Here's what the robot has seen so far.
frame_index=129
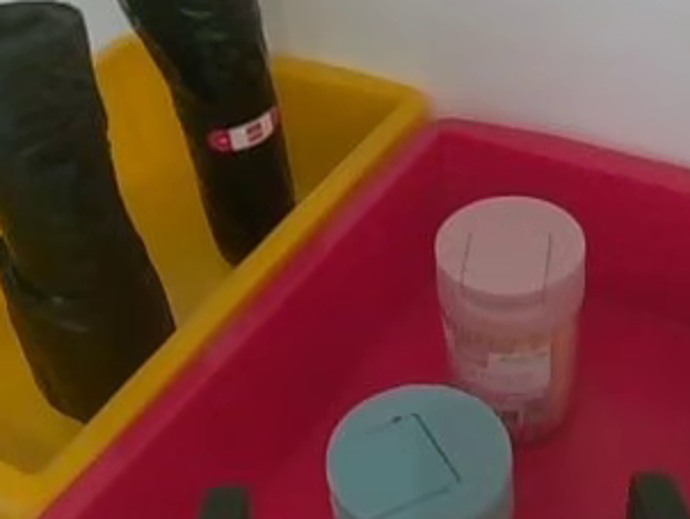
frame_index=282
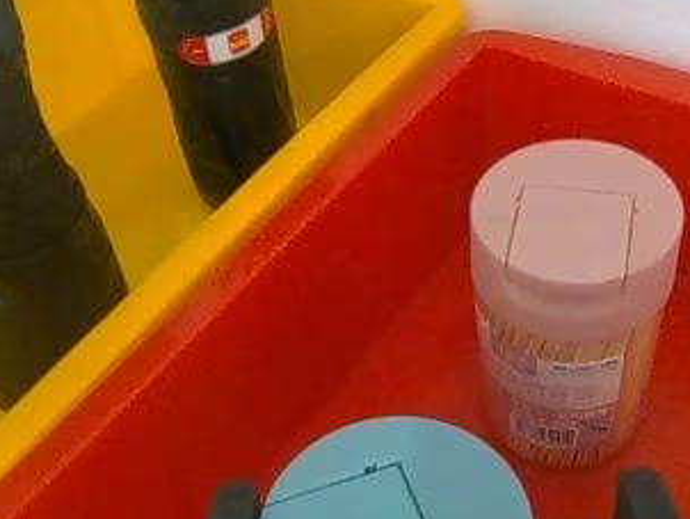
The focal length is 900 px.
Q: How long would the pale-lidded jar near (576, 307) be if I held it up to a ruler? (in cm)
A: About 8.8 cm
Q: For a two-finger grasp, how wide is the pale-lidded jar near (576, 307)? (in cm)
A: About 4.6 cm
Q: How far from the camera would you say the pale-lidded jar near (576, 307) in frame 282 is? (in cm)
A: About 20.1 cm
